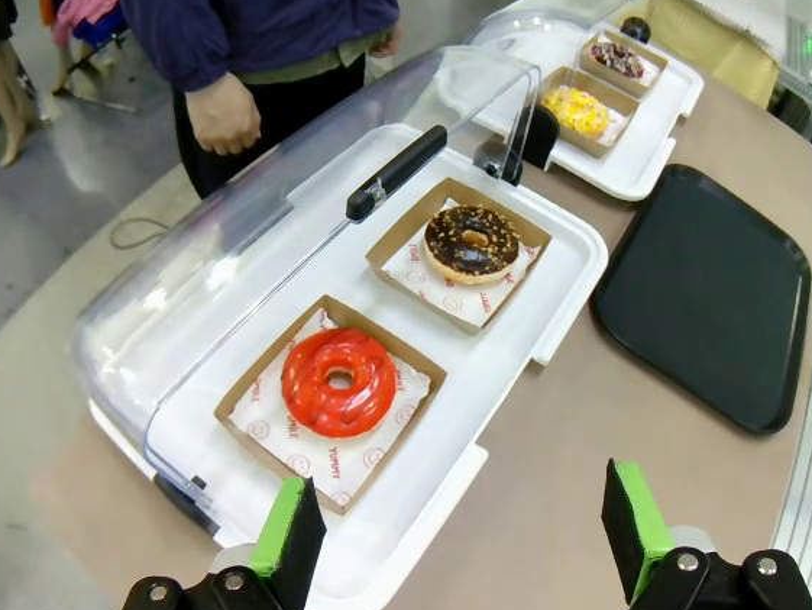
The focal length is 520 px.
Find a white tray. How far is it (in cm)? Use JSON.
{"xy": [374, 544], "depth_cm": 37.0}
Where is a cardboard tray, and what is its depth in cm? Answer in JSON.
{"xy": [339, 312], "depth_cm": 44.9}
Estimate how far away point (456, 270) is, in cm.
48.6
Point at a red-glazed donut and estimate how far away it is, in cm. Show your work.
Position in the image: (339, 413)
Edge pixels: (282, 383), (394, 383)
Size in the image = 394 - 282 = 112 px
Real size ≈ 8.8 cm
Depth = focal length * real size / size in the image = 520 * 8.8 / 112 = 40.9 cm
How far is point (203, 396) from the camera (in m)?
0.418
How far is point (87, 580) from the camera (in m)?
1.077
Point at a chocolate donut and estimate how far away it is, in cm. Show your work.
Position in the image: (471, 242)
Edge pixels: (424, 244), (518, 244)
Size in the image = 518 - 424 = 94 px
Real size ≈ 9.5 cm
Depth = focal length * real size / size in the image = 520 * 9.5 / 94 = 52.6 cm
